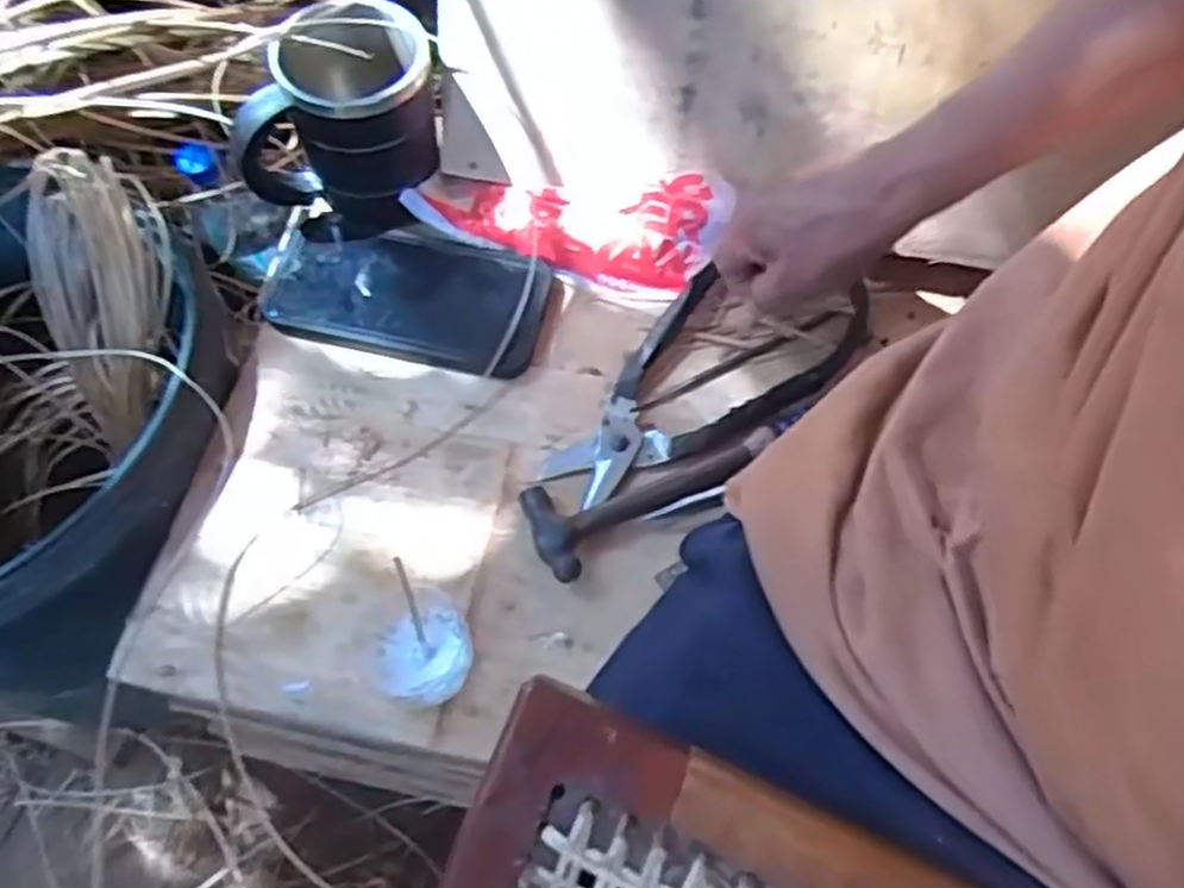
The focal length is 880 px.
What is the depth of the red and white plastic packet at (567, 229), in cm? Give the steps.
Edges: (404, 206), (732, 199)
Physical size parallel to the image plane: about 19.9 cm
Apparent size = sqrt((732 - 404)^2 + (206 - 199)^2) = 328 px
Distance = focal length * physical size / apparent size = 880 * 19.9 / 328 = 53.4 cm
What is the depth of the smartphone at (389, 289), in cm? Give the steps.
Edges: (276, 269), (543, 327)
Physical size parallel to the image plane: about 16.5 cm
Apparent size = sqrt((543 - 276)^2 + (327 - 269)^2) = 273 px
Distance = focal length * physical size / apparent size = 880 * 16.5 / 273 = 53.2 cm
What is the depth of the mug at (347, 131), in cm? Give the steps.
Edges: (353, 0), (351, 238)
Physical size parallel to the image plane: about 14.1 cm
Apparent size = sqrt((353 - 351)^2 + (238 - 0)^2) = 238 px
Distance = focal length * physical size / apparent size = 880 * 14.1 / 238 = 52.1 cm
